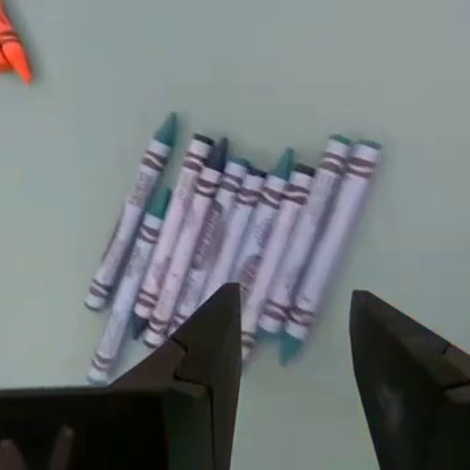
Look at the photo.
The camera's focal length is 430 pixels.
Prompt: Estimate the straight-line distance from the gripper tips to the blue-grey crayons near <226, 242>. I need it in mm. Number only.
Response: 66

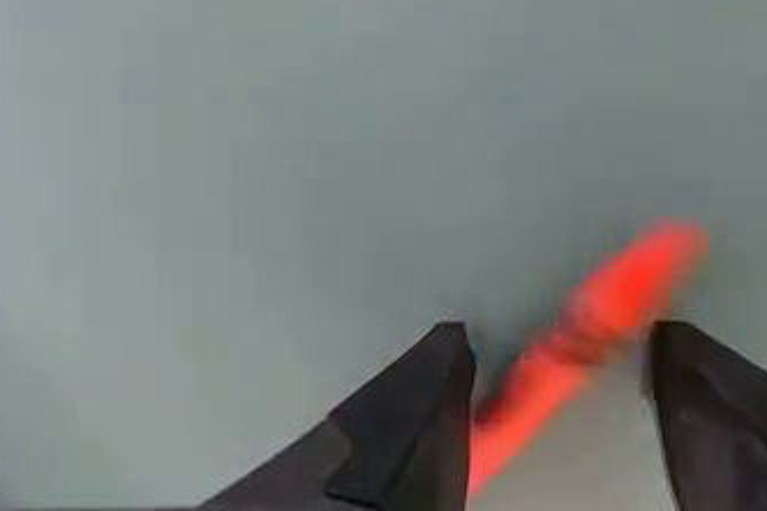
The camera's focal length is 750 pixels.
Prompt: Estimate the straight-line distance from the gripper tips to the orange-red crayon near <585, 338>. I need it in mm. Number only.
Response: 7

